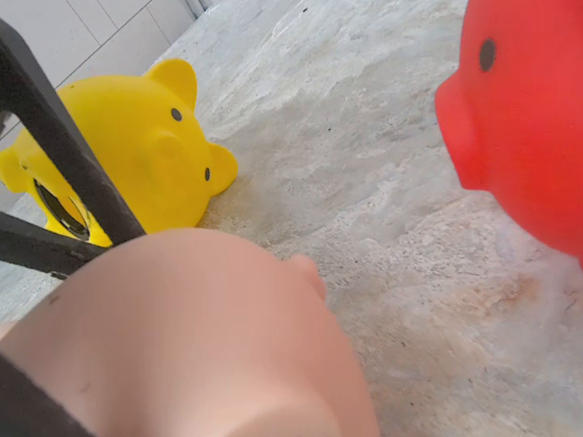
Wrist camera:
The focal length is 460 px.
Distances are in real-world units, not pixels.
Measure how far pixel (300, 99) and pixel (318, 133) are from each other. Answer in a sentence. The distance is about 57 millimeters.
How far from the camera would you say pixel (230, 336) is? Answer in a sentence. That's 90 millimeters.
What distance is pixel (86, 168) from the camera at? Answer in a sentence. It's roughly 144 millimeters from the lens.
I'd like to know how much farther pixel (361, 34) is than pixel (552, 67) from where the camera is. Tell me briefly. 280 millimeters.
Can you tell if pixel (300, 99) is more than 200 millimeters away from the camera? Yes.
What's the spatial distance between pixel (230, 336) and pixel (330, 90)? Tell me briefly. approx 281 millimeters
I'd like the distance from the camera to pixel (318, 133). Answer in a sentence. That's 312 millimeters.
